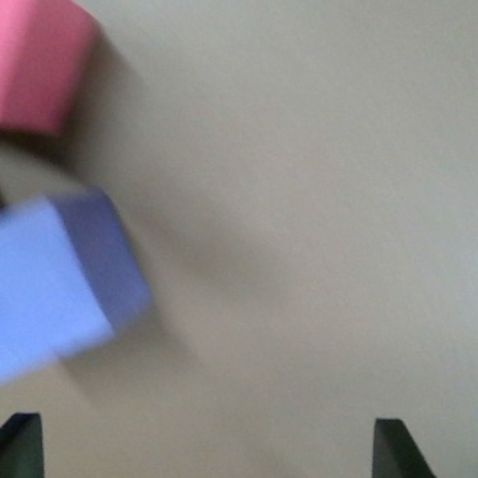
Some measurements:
Is the left half of the image free of the purple block at (41, 282)?
Answer: No.
Suppose the picture were reflected as in a mirror. Where would the purple block at (41, 282) sit relative to the gripper, left or right?
Answer: Right.
